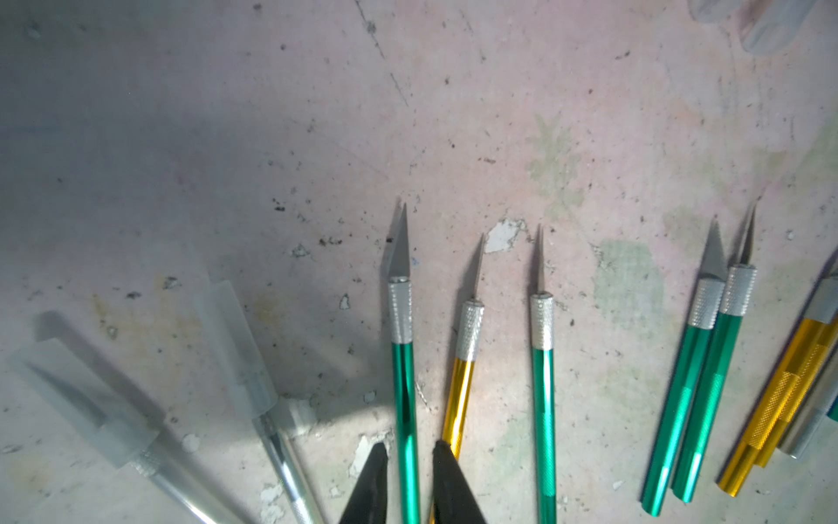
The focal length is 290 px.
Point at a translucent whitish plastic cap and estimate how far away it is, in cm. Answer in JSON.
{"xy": [228, 333], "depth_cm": 9.3}
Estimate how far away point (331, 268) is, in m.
0.096
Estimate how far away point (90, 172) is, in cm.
7.9
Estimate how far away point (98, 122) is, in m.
0.077
